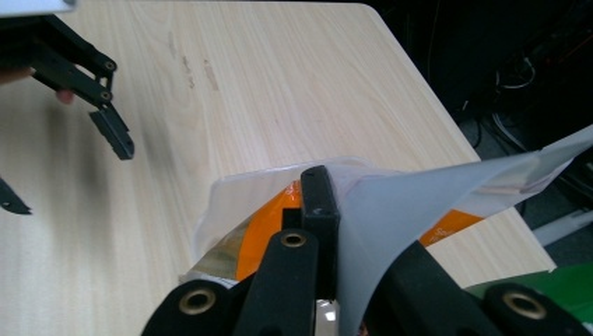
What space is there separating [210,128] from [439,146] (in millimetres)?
288

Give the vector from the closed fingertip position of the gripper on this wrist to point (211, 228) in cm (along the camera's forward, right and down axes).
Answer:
(14.9, -8.1, 4.3)

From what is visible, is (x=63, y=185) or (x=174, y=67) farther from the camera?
(x=174, y=67)

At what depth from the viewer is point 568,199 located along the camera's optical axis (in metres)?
1.402

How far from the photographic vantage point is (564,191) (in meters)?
1.423

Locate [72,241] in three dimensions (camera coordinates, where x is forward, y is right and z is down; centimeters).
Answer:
(24.0, -17.8, 5.8)

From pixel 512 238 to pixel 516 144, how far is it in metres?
1.336

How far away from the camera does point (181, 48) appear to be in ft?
1.199

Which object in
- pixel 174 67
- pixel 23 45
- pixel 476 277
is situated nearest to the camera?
pixel 23 45

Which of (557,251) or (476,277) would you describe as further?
(557,251)

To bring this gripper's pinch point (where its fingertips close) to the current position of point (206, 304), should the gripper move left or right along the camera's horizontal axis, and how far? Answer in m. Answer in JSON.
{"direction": "left", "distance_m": 0.025}

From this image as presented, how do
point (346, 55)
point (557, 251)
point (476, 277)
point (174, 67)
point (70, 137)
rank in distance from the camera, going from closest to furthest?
point (70, 137), point (476, 277), point (174, 67), point (346, 55), point (557, 251)

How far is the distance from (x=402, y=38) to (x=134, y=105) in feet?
4.113

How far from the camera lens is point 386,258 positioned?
65 mm

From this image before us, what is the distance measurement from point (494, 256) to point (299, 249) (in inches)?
13.85

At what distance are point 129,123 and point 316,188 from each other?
0.896 ft

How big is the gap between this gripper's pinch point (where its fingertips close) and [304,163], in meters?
0.216

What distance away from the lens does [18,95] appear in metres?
0.287

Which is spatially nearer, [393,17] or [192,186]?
[192,186]

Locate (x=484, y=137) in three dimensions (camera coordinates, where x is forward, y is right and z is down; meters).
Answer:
(1.417, 0.890, -0.147)

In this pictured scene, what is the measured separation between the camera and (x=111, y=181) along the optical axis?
0.270 meters

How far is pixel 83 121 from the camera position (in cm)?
29.1

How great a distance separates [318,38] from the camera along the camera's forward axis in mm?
440

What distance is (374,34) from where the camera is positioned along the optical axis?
1.580ft

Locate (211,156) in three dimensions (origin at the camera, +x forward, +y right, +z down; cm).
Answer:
(30.6, -8.4, -1.3)

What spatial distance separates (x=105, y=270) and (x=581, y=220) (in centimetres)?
169.8

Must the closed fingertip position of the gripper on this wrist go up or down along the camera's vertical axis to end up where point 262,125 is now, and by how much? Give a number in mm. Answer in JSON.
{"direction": "up", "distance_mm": 57}
